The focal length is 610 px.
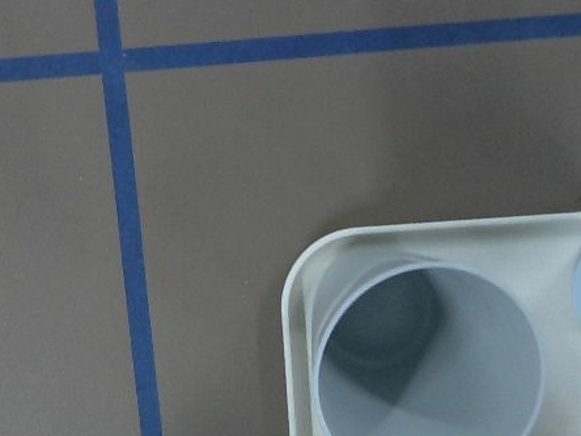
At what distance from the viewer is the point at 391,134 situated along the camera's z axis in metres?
0.28

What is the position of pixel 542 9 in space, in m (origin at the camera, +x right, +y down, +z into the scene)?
(0.111, -0.092, 0.276)

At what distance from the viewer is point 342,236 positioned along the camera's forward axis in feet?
0.89

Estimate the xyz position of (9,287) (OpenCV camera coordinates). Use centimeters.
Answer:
(-12.7, 3.1, 26.9)

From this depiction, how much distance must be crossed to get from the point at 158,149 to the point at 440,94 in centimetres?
12.8

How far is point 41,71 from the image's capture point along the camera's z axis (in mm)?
259

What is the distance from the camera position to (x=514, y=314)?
224mm

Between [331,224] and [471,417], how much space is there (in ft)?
0.32

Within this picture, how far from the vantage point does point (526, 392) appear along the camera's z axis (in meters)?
0.22

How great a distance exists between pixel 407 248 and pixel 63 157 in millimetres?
160

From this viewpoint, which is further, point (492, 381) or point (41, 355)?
point (41, 355)

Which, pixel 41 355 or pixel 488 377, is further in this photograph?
pixel 41 355

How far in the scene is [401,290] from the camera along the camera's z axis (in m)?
0.28

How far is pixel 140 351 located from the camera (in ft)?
0.91

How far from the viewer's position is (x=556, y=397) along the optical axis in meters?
0.30

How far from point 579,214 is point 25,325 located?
255 mm

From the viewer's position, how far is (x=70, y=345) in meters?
0.28

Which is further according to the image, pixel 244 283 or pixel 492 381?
pixel 244 283

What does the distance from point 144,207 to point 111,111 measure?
4.4 cm

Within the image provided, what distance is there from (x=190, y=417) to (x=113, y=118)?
5.60 inches

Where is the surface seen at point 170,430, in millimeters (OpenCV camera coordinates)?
(-56, 100, 284)
